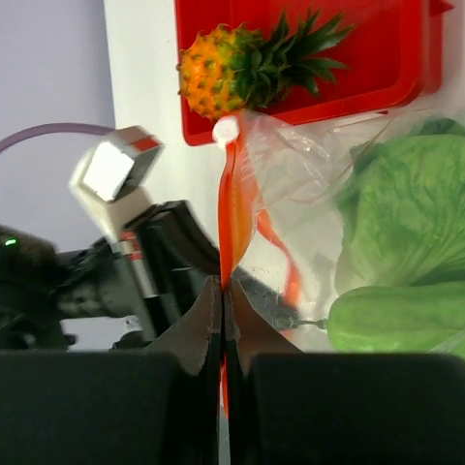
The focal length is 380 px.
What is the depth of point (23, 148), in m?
0.753
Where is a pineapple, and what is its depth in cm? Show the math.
Pixel: (233, 70)
Endpoints: (180, 81), (338, 44)
Size in the image = sqrt((338 - 180)**2 + (81 - 44)**2) = 162 px
Real size ~ 16.7 cm
Depth = focal length * real size / size in the image = 380 * 16.7 / 162 = 39.2 cm
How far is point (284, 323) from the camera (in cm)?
25.3
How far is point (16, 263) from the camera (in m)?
0.241
